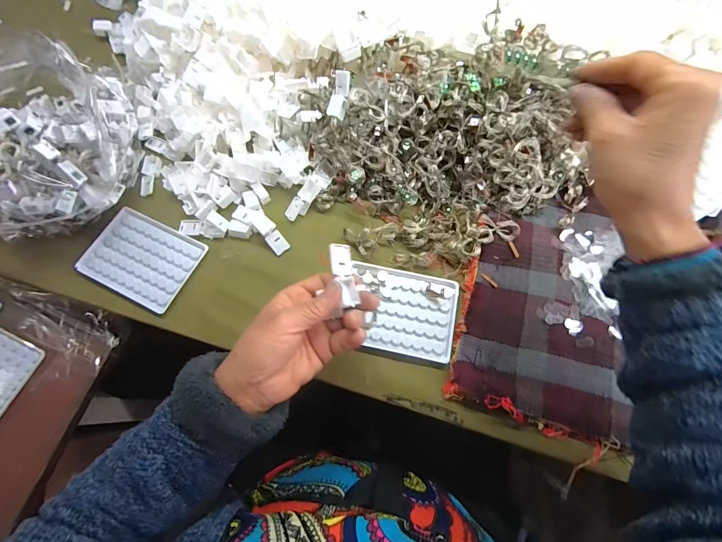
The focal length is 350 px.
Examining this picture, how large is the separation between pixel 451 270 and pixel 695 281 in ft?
0.75

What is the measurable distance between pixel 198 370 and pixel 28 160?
295mm

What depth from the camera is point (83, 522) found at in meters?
0.28

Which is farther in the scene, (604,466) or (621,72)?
(604,466)

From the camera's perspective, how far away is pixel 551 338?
14.81 inches

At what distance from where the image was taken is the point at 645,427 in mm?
244

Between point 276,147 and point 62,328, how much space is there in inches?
13.75

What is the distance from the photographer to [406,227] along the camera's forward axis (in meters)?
0.42

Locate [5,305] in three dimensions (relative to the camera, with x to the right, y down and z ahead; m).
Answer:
(-0.449, 0.043, 0.440)

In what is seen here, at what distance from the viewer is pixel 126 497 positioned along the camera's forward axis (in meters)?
0.28

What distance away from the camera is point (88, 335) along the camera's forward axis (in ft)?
1.43

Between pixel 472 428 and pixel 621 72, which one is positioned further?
pixel 472 428

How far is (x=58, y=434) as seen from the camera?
0.40m

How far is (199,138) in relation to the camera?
0.44m

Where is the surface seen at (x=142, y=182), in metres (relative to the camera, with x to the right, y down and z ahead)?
(-0.283, -0.114, 0.451)

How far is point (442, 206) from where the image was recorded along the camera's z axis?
42.6 cm

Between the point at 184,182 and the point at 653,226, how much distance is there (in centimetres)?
46.5

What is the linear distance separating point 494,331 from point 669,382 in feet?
0.55

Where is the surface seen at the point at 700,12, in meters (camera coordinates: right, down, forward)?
(0.429, -0.326, 0.441)

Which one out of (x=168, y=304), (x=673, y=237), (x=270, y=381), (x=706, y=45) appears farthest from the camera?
(x=706, y=45)

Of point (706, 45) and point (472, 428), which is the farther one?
point (706, 45)

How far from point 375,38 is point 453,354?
381 mm

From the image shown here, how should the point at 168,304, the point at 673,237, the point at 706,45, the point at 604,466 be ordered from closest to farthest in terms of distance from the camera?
1. the point at 673,237
2. the point at 604,466
3. the point at 168,304
4. the point at 706,45
